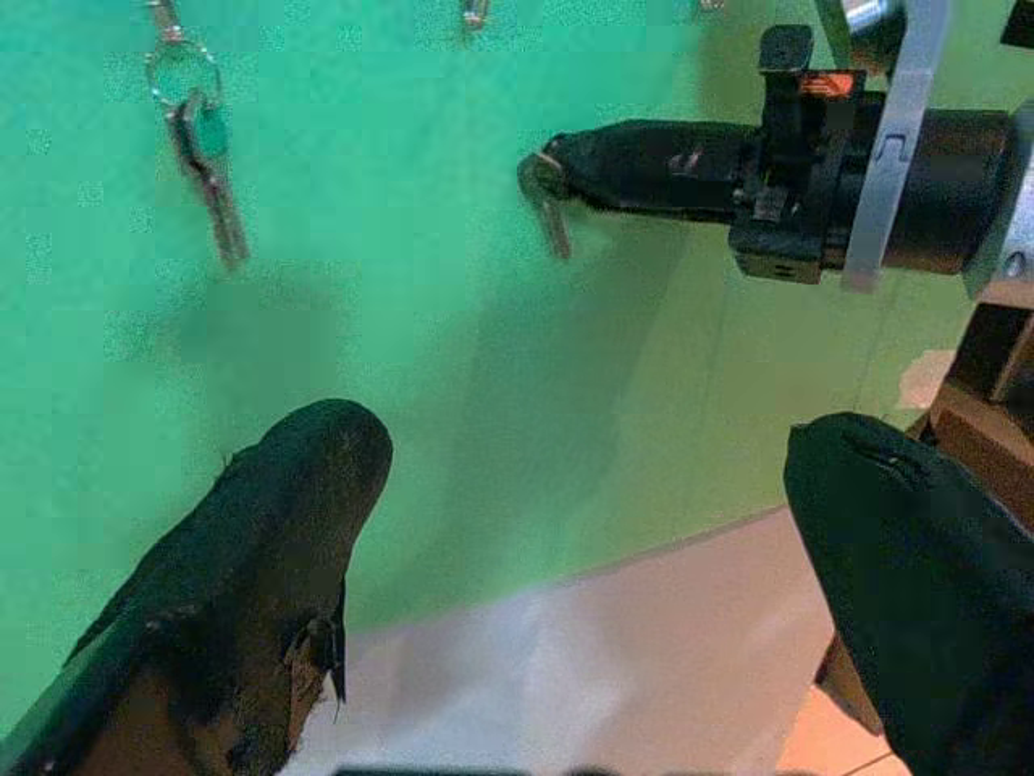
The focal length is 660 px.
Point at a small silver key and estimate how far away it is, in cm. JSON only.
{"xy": [196, 122], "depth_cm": 18.6}
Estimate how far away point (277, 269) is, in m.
0.233
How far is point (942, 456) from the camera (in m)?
0.078
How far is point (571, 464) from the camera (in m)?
0.345
